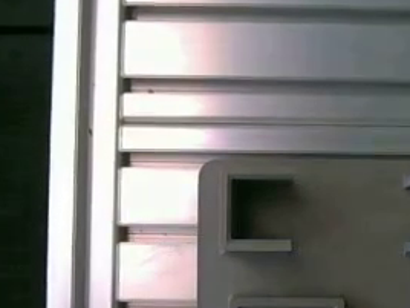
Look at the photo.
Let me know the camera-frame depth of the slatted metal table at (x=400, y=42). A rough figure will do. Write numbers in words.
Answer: thirty-three centimetres
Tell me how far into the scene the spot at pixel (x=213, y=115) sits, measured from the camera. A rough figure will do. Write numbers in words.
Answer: thirty-three centimetres
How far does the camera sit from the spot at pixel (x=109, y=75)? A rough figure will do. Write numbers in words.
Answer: thirty-four centimetres
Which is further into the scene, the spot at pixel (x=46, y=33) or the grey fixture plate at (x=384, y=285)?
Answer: the spot at pixel (x=46, y=33)
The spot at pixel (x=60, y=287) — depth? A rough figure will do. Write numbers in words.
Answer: thirty-three centimetres
